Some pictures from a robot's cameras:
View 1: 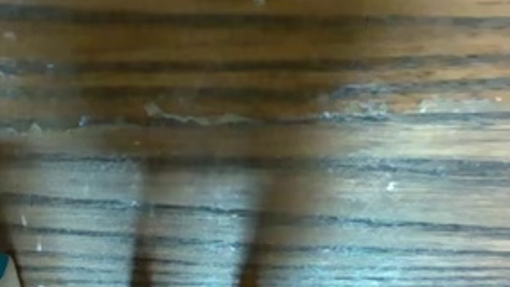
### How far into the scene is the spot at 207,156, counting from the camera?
3.3 in

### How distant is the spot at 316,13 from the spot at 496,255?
1.9 in

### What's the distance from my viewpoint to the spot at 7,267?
3.6 in

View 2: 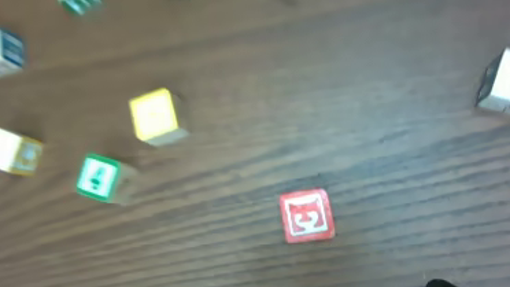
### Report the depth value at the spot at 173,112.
12.1 in

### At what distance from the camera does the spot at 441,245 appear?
11.6 in

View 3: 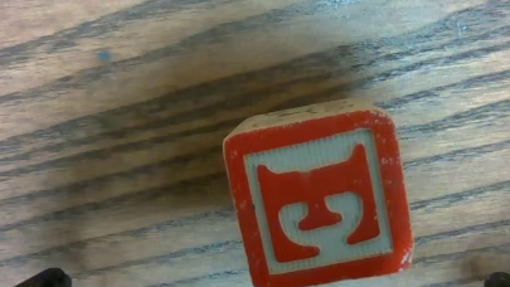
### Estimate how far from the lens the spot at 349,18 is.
3.7 in

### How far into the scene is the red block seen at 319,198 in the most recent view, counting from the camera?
2.8 in

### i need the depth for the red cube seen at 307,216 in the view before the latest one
11.0 in

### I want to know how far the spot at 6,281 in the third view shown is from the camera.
4.5 in

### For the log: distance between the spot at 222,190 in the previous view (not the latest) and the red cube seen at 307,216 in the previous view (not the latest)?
2.8 in

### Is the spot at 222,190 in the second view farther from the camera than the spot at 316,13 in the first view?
Yep

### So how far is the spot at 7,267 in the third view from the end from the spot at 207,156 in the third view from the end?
1.5 in

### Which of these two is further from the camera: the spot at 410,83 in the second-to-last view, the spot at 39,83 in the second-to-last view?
The spot at 39,83 in the second-to-last view

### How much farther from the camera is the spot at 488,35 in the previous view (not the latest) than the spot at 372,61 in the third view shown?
8.5 in

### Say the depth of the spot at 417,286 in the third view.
4.1 in

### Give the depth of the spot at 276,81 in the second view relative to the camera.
13.0 in

